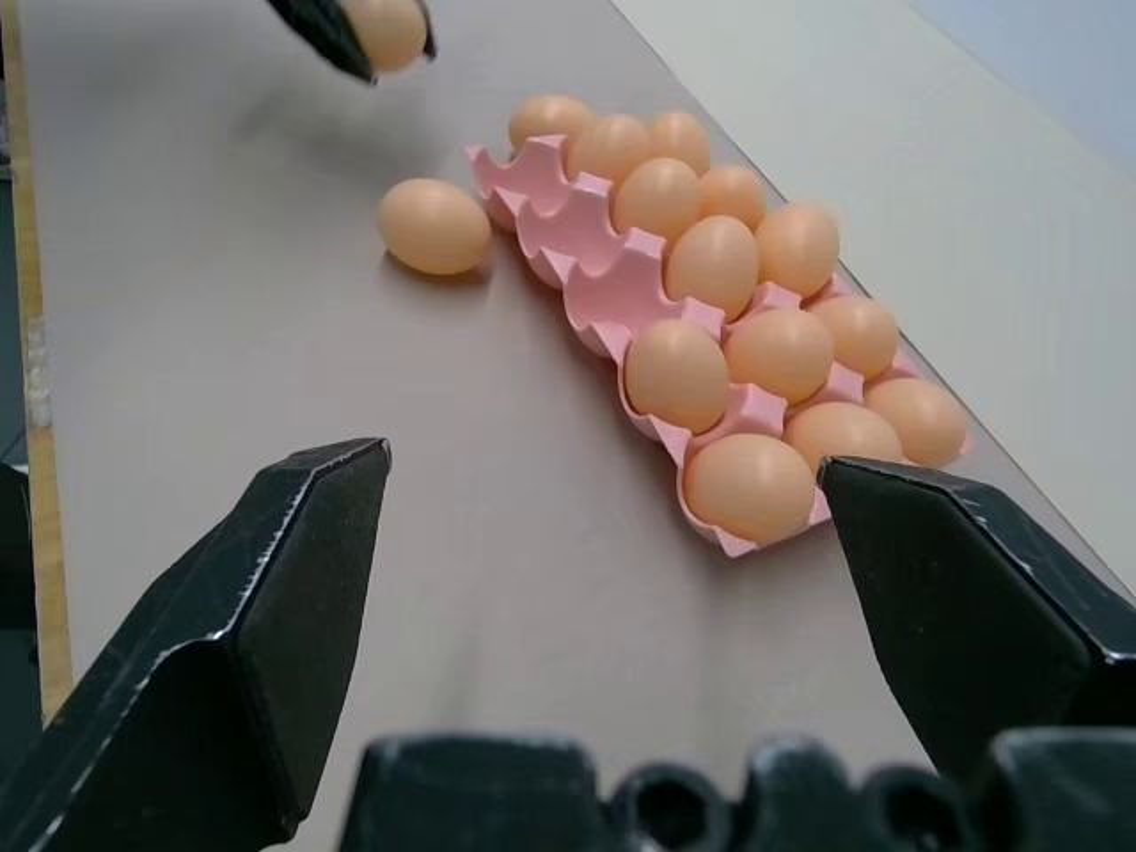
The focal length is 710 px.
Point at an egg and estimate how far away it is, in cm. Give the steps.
Position in the image: (432, 222)
Edge pixels: (378, 227), (489, 227)
Apparent size = 489 - 378 = 111 px
Physical size ≈ 4.7 cm
Distance from the camera = focal length · physical size / apparent size = 710 · 4.7 / 111 = 30.1 cm
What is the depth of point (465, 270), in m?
0.313
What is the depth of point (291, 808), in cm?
6.6
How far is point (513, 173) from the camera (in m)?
0.330
